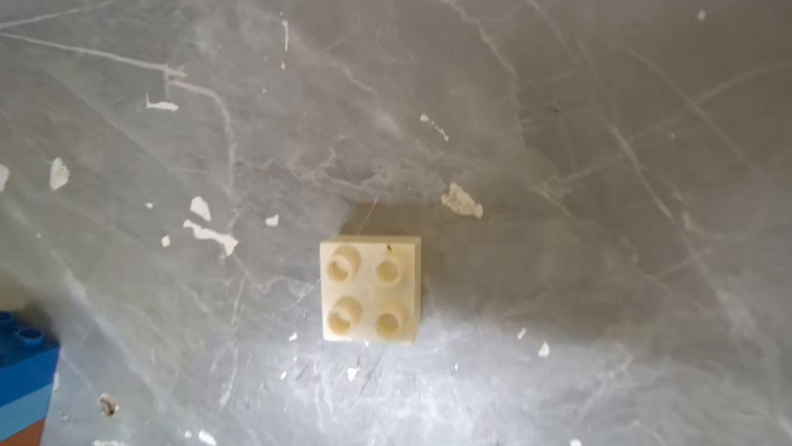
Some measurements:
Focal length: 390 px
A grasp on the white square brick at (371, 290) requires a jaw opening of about 0.033 meters.
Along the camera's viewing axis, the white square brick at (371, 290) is 0.129 meters out.
